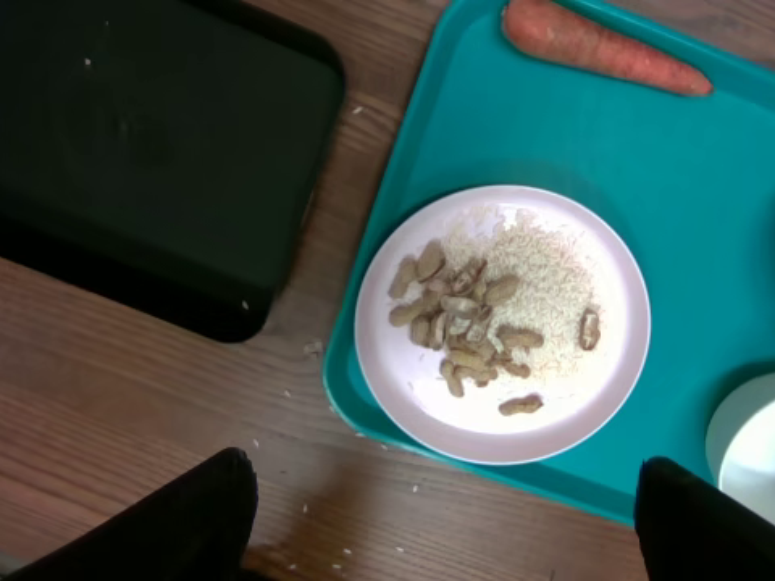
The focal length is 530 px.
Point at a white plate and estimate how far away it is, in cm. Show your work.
Location: (457, 426)
Opposite edges: (356, 325), (649, 325)
Apparent size = 649 - 356 = 293 px
Physical size ≈ 18.7 cm
Distance from the camera = focal length · physical size / apparent size = 530 · 18.7 / 293 = 33.8 cm
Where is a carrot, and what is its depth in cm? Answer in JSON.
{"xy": [548, 31], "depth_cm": 28.1}
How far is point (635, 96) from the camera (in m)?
0.314
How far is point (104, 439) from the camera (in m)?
0.381
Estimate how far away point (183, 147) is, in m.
0.325
